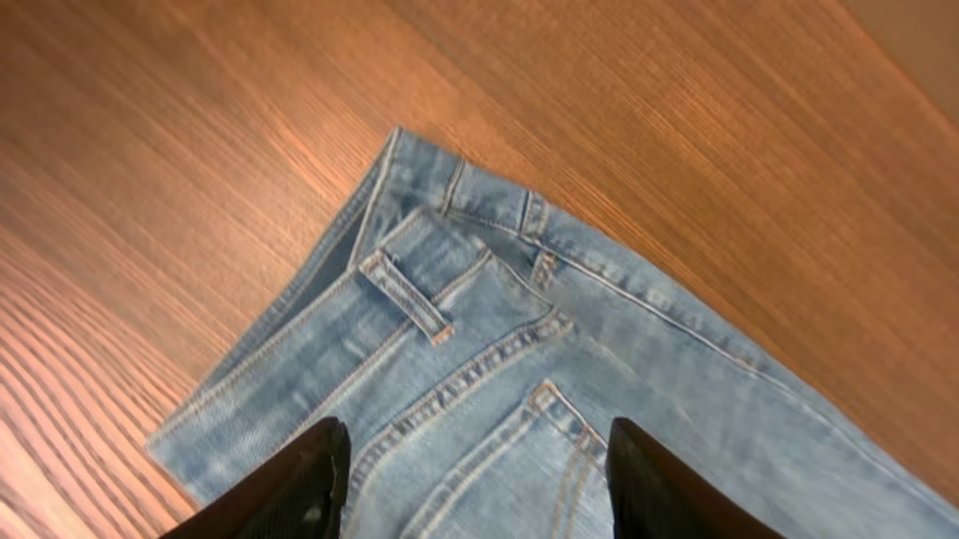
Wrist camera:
Operator: Give the straight-line distance between the jeans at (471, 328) and the tool tip. I need it in inches. Roughly is fine. Digits only.
Robot: 7
